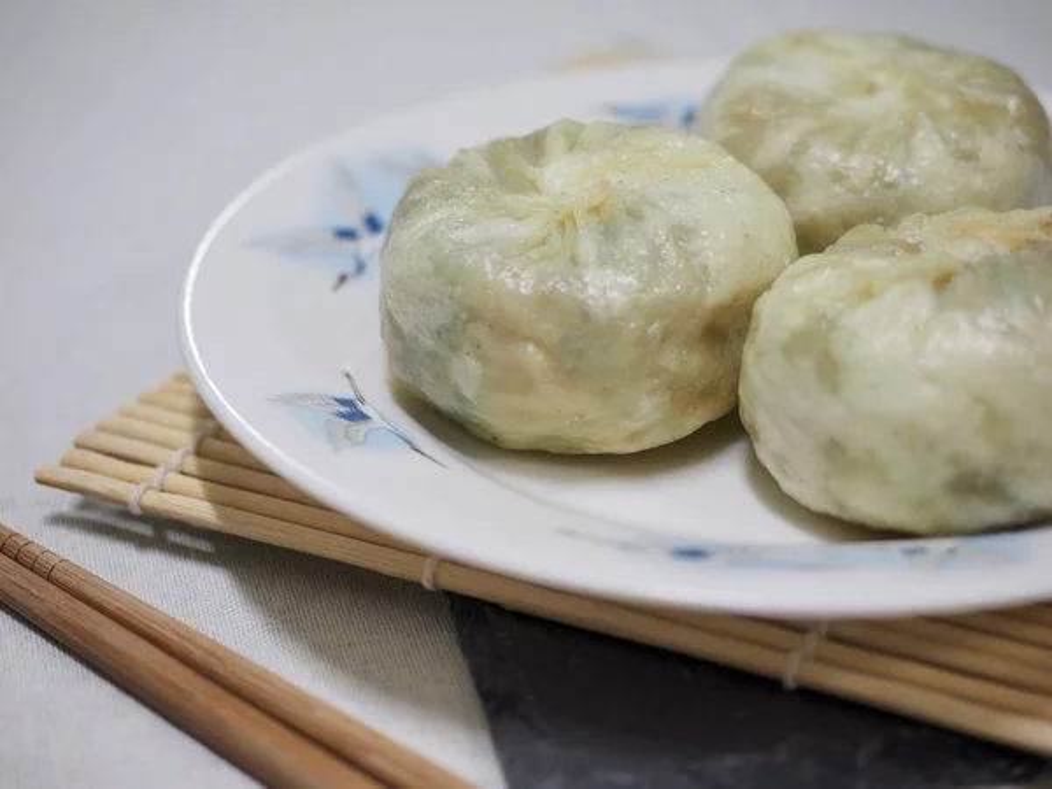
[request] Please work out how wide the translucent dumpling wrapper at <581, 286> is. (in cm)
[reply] 7.3 centimeters
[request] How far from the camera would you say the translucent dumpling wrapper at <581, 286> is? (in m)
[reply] 0.304 meters
